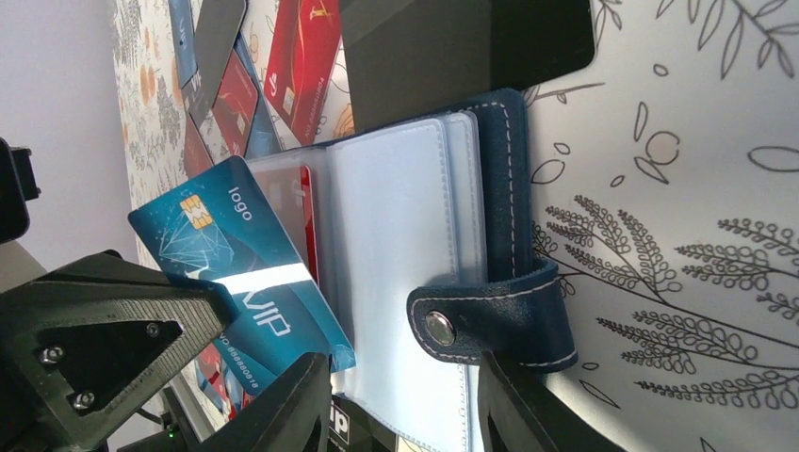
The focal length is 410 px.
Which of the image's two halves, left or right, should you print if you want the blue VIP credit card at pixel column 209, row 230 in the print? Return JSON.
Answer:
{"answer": "left"}
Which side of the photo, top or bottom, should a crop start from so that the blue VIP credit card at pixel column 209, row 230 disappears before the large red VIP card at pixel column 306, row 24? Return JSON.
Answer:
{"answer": "bottom"}
